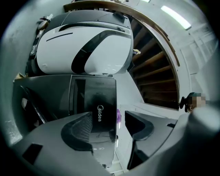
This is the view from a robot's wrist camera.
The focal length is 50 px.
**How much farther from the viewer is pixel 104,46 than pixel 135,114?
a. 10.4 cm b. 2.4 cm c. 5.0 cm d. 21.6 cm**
d

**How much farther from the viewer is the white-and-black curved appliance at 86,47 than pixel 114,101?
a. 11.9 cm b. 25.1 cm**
a

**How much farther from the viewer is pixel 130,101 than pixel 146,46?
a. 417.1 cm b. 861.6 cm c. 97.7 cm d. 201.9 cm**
c

